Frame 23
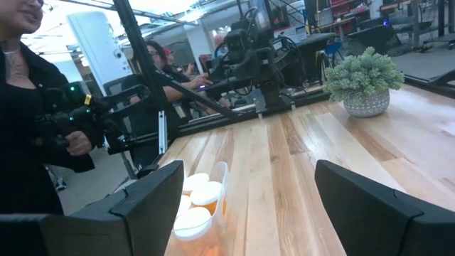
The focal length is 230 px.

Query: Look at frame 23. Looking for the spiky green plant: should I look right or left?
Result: right
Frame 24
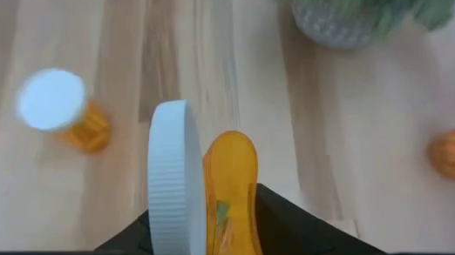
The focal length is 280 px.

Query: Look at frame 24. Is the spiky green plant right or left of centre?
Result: right
